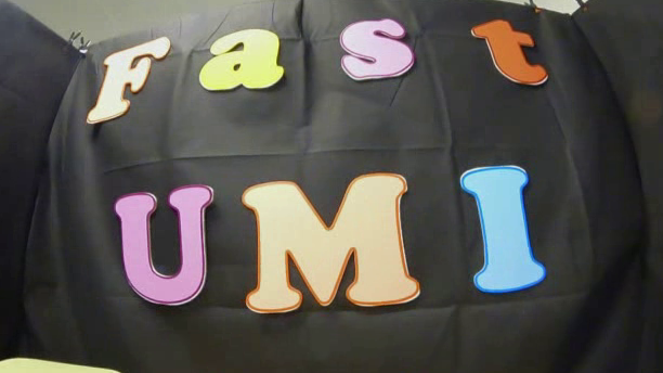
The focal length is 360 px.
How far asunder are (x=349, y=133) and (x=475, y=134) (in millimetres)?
295

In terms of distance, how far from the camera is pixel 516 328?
602mm

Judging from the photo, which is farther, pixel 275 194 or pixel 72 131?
pixel 72 131

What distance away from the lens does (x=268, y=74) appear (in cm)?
84.0

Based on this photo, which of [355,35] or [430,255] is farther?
[355,35]

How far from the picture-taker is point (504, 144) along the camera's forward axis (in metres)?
0.74

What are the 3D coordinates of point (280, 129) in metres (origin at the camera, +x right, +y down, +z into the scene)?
(-0.118, -0.153, 0.794)

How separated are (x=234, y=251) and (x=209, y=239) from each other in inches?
2.66

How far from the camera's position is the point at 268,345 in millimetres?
645

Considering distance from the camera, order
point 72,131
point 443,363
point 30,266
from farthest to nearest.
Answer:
point 72,131, point 30,266, point 443,363

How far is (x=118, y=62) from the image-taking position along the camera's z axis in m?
0.90

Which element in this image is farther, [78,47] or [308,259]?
[78,47]

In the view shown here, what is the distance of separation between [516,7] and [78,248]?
1.59 meters

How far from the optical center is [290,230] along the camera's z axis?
717mm

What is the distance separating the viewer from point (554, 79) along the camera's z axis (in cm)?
78.6

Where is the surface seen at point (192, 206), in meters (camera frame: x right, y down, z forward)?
(-0.314, 0.046, 0.735)

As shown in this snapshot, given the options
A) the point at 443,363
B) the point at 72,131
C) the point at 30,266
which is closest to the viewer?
the point at 443,363

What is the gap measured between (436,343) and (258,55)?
0.90 meters

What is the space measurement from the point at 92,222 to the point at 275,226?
20.05 inches

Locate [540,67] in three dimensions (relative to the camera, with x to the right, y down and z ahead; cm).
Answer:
(59.6, -40.8, 80.6)

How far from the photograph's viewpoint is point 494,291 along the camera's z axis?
634mm

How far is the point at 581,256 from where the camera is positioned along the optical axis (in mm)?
629

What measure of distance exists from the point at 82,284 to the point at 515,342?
1072 millimetres
